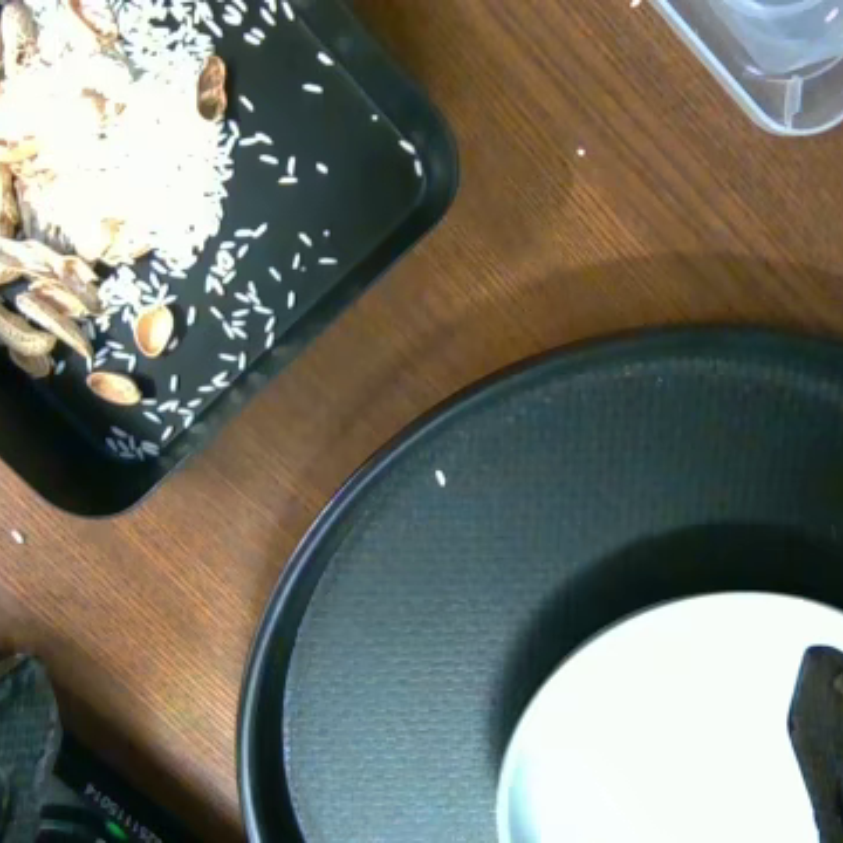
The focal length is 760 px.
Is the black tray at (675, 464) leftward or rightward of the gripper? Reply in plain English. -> With respect to the fingers, the black tray at (675, 464) is located on the right.
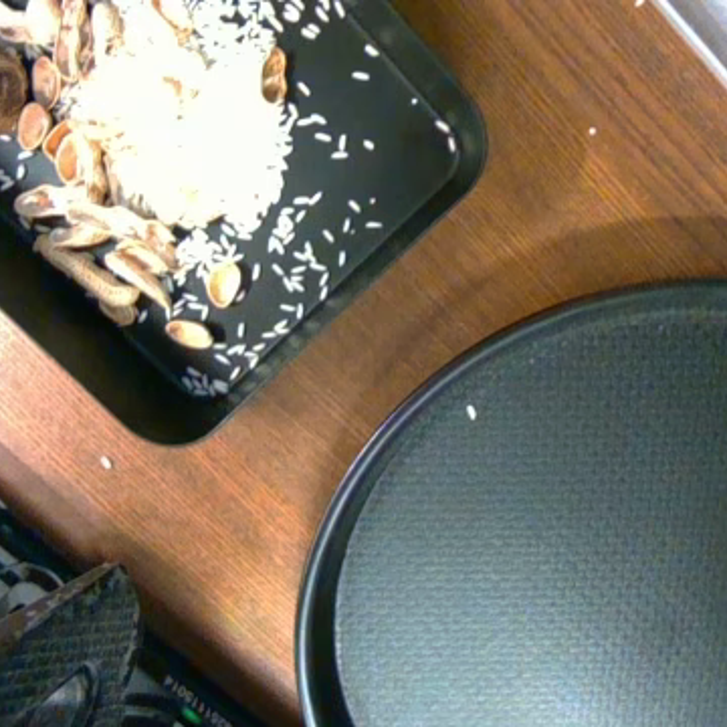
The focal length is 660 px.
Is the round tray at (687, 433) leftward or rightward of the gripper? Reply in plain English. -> With respect to the fingers, the round tray at (687, 433) is located on the right.
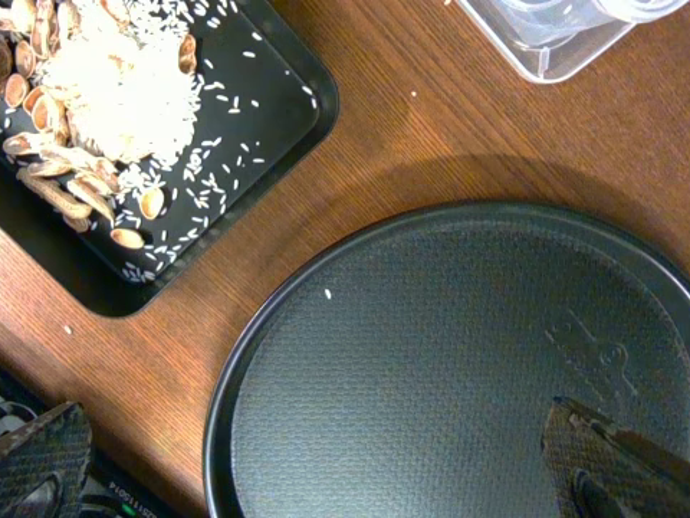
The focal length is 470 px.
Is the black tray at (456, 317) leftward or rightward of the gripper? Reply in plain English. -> With respect to the fingers, the black tray at (456, 317) is located on the right.
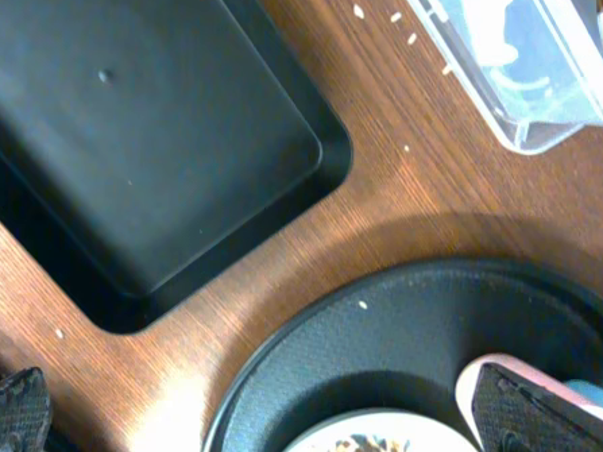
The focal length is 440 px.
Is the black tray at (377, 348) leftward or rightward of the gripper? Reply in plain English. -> With respect to the fingers, the black tray at (377, 348) is located on the right.
